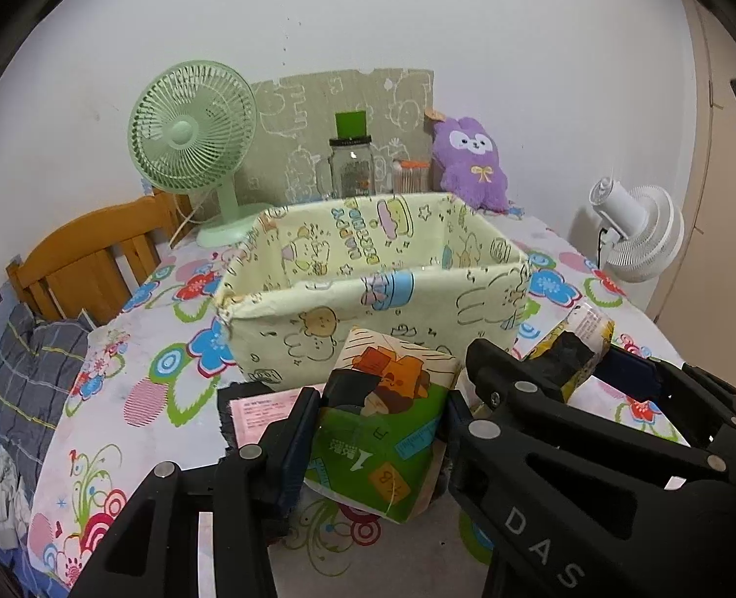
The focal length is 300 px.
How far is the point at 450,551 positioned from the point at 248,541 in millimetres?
137

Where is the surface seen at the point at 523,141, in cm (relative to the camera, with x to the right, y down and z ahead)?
(36.5, -38.5, 58.2)

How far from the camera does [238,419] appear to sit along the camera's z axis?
0.492ft

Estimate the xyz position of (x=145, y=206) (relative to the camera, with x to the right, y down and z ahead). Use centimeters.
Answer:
(-51.4, -22.2, 53.4)

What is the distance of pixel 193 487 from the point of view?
0.061 m

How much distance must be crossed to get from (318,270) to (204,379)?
0.514ft

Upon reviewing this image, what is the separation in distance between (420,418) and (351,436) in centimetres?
2.5

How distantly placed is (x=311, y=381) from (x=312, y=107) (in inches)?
22.01

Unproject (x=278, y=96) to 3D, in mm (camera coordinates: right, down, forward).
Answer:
(-185, -416, 495)

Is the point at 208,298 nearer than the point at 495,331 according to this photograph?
No

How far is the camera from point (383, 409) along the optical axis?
0.339 ft

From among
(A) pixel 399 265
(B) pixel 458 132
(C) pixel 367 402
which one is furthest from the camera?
(B) pixel 458 132

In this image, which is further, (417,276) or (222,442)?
(222,442)

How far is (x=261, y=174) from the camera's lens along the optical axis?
58.7 centimetres

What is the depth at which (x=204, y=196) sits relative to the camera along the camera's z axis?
57.9 cm

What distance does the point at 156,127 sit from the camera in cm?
30.4

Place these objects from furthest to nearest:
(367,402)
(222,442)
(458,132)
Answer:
(458,132) > (222,442) > (367,402)

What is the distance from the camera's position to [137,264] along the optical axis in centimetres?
61.7

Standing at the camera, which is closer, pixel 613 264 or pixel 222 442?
pixel 222 442

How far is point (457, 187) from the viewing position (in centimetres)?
51.1

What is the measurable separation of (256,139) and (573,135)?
772mm

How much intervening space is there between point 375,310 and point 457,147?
47.6 cm

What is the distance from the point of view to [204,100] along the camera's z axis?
0.304m
